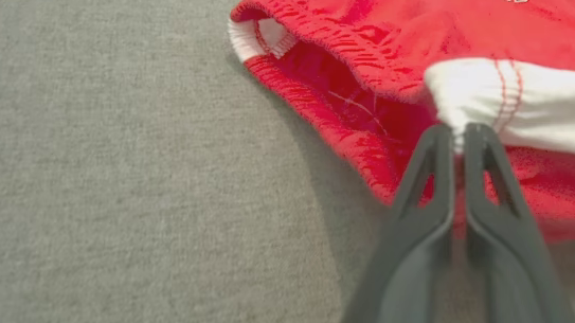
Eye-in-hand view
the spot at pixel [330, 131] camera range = 0.21 meters
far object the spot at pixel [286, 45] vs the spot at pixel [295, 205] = the spot at pixel [286, 45]
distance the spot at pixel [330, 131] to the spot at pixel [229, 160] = 0.04 meters
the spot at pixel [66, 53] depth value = 0.26 meters
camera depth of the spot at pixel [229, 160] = 0.22 meters
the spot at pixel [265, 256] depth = 0.19 meters
